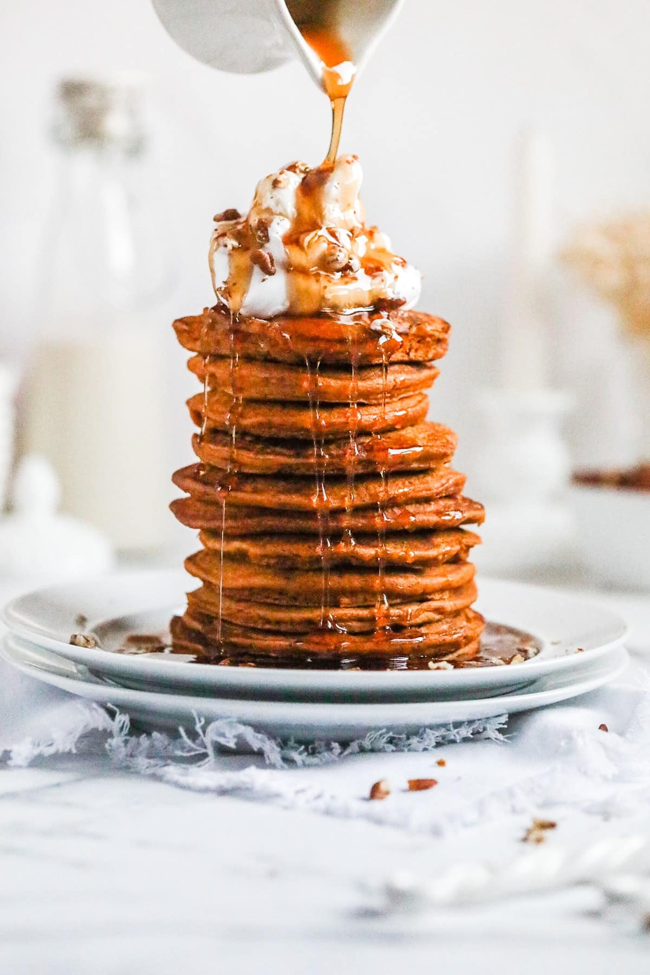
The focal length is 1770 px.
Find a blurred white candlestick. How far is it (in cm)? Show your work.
Position in the image: (529, 265)
Endpoints: (524, 388), (535, 132)
Apparent size = √((535 − 524)² + (388 − 132)²) = 256 px
True size ≈ 14.3 cm
Distance = focal length × true size ÷ apparent size = 1770 × 14.3 ÷ 256 = 98.9 cm
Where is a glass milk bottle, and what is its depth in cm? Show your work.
Position in the image: (104, 321)
Endpoints: (97, 83), (120, 547)
Apparent size = √((120 − 97)² + (547 − 83)²) = 465 px
True size ≈ 23.6 cm
Distance = focal length × true size ÷ apparent size = 1770 × 23.6 ÷ 465 = 89.8 cm
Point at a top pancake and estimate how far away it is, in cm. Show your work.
Position in the image: (318, 337)
Endpoints: (177, 336), (446, 339)
Apparent size = √((446 − 177)² + (339 − 336)²) = 269 px
True size ≈ 8.6 cm
Distance = focal length × true size ÷ apparent size = 1770 × 8.6 ÷ 269 = 56.6 cm
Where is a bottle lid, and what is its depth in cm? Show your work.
Position in the image: (101, 111)
Endpoints: (57, 111), (141, 111)
Apparent size = 141 − 57 = 84 px
True size ≈ 4.2 cm
Distance = focal length × true size ÷ apparent size = 1770 × 4.2 ÷ 84 = 88.5 cm
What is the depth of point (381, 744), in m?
0.53
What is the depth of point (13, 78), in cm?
96.6
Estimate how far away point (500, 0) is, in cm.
99.1
